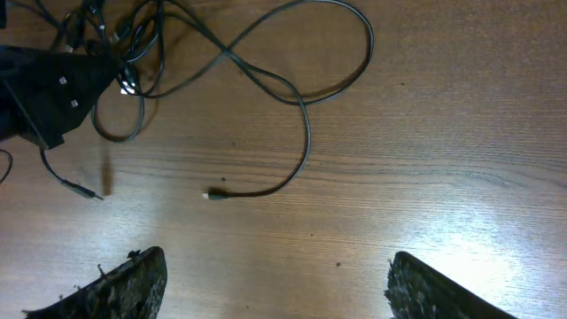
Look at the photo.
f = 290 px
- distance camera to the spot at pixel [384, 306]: 332 mm.
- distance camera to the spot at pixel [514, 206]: 273 mm.
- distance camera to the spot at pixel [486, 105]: 253 mm.
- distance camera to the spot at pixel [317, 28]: 264 mm.
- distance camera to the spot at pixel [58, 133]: 234 mm.
